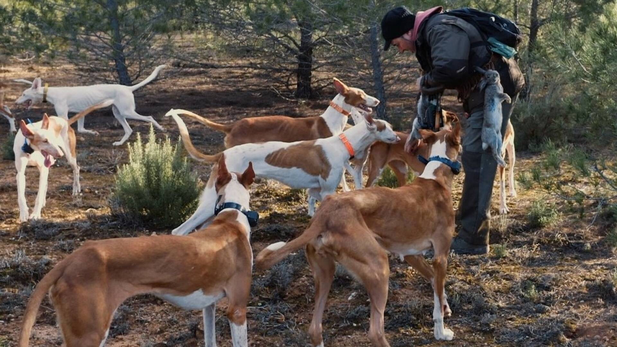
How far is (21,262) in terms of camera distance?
6.70 metres

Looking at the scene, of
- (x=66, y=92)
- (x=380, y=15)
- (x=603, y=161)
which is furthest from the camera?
(x=66, y=92)

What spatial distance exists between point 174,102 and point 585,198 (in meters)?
10.8

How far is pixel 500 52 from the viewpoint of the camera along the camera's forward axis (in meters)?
6.41

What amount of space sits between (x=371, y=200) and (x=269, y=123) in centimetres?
401

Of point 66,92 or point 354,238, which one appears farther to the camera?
point 66,92

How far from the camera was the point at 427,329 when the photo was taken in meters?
5.57

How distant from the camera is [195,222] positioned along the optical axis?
670cm

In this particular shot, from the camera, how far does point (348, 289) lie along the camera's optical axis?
20.6ft

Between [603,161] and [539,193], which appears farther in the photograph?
[539,193]

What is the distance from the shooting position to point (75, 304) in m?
4.05

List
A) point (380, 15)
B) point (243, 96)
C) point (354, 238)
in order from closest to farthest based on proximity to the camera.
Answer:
1. point (354, 238)
2. point (380, 15)
3. point (243, 96)

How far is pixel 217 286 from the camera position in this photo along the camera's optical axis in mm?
4723

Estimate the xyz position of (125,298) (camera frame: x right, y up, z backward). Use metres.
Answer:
(-0.99, -0.68, -4.27)

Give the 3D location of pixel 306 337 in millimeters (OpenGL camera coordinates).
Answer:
(-17, -1125, -5402)

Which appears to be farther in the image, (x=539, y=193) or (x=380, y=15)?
(x=380, y=15)

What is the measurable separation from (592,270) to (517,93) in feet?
5.32

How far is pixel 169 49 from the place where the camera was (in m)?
15.3

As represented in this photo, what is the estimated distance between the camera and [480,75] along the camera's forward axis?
6.45 metres

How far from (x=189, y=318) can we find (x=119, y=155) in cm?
625

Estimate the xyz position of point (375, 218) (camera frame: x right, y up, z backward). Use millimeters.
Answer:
(440, -300, -5195)

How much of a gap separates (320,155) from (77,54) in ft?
30.0

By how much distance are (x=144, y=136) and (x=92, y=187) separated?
11.8 ft
